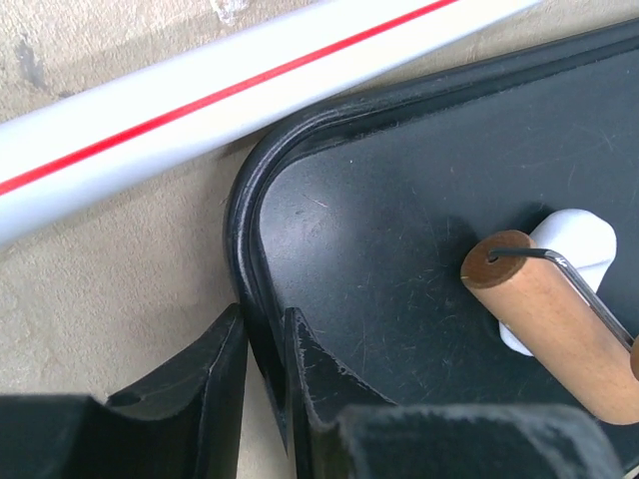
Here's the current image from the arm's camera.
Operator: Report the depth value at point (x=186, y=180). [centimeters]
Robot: Maybe 13.0 cm.
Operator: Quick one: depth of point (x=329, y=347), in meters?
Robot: 0.169 m, roughly.
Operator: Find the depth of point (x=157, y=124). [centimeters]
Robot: The depth is 9.7 cm.
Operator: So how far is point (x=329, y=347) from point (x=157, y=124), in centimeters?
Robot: Roughly 10.8 cm in a straight line.
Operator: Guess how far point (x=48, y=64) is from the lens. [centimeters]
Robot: The camera is 10.6 cm from point (x=48, y=64).
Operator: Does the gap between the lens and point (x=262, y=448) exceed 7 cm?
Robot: Yes
